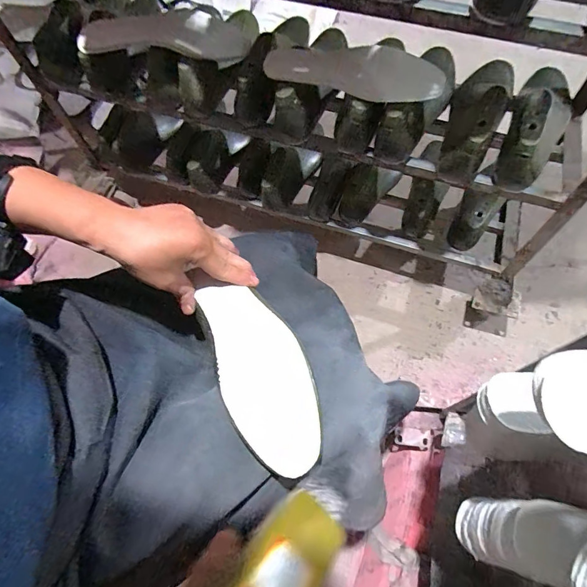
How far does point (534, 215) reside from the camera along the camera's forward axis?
0.808 meters

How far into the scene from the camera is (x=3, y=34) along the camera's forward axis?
69.0 centimetres

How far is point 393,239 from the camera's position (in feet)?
2.555

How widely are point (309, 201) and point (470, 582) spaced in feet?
2.607

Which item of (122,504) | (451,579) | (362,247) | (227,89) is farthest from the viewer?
(362,247)

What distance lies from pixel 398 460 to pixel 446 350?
0.879 feet

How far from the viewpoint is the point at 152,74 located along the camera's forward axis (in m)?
0.666

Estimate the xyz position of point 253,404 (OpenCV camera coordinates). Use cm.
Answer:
(-3.5, 9.8, 32.9)

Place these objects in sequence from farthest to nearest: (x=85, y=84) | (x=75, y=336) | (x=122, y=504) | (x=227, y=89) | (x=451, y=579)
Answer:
1. (x=85, y=84)
2. (x=227, y=89)
3. (x=451, y=579)
4. (x=75, y=336)
5. (x=122, y=504)

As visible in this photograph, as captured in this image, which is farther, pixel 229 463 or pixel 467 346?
pixel 467 346

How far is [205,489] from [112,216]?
0.255m

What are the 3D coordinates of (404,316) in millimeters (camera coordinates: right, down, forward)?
(260, 55, 855)

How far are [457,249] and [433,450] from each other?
40.6 cm

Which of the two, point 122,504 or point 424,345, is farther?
point 424,345

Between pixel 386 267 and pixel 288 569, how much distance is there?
2.594 feet

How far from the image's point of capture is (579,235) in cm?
90.8

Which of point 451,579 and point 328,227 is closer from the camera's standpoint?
point 451,579

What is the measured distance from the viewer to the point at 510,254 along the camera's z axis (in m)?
0.763

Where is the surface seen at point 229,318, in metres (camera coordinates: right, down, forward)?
(-0.063, 0.025, 0.376)

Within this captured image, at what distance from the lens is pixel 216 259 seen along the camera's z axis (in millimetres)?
374

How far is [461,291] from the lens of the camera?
0.864m

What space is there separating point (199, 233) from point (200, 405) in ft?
0.570

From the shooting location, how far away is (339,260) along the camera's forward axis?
914 millimetres
